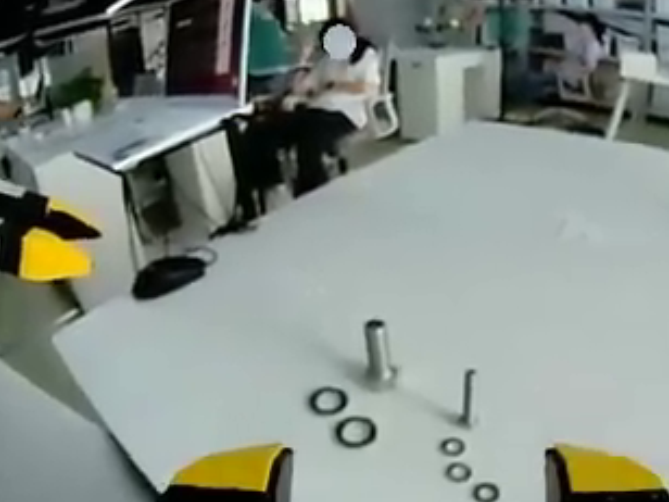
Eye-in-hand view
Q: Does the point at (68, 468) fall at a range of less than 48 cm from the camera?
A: Yes.
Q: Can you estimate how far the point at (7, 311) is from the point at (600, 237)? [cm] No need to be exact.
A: About 268 cm.
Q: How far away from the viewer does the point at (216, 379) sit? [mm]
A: About 433 mm.
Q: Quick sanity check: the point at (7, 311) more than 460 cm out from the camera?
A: No.
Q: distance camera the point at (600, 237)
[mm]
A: About 572 mm.
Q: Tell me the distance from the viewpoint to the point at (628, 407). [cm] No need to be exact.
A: About 32 cm.
